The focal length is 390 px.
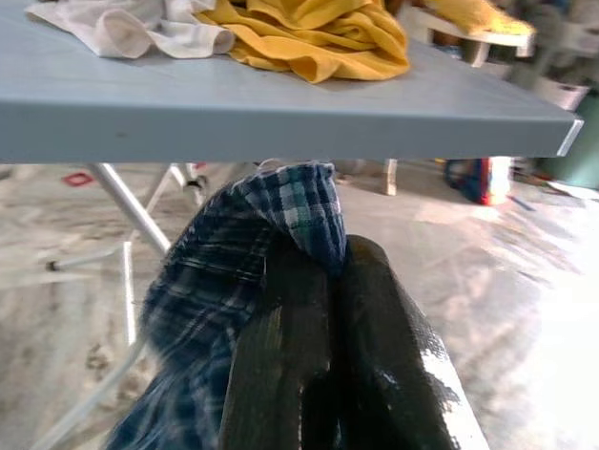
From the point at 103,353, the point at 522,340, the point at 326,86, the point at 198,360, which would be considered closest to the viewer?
the point at 198,360

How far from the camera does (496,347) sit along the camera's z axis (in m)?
1.096

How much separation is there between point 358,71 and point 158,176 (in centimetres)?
67.2

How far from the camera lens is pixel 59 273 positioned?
1030mm

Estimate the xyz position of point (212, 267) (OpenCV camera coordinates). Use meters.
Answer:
(-0.024, 0.011, 0.105)

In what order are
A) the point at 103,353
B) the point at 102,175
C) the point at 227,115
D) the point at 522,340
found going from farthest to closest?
1. the point at 522,340
2. the point at 103,353
3. the point at 102,175
4. the point at 227,115

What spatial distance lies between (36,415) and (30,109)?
81.6 centimetres

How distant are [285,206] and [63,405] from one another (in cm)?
94.3

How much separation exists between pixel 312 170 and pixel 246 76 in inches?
9.68

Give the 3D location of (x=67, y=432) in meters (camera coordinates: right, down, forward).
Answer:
(-0.442, 0.394, 0.734)

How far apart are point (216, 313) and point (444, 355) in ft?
0.212

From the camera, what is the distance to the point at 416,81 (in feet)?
1.252

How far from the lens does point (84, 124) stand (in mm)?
222

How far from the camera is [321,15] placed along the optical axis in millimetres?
352

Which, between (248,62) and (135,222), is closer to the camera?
(248,62)

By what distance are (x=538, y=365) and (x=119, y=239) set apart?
49.90 inches

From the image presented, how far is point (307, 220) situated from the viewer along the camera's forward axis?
0.074 meters

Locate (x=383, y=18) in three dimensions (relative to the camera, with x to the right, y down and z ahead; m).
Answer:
(0.081, -0.197, 0.368)

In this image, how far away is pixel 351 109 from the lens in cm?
27.8

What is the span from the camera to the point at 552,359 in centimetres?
110.5

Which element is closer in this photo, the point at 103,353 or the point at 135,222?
the point at 135,222

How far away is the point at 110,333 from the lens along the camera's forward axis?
921 millimetres
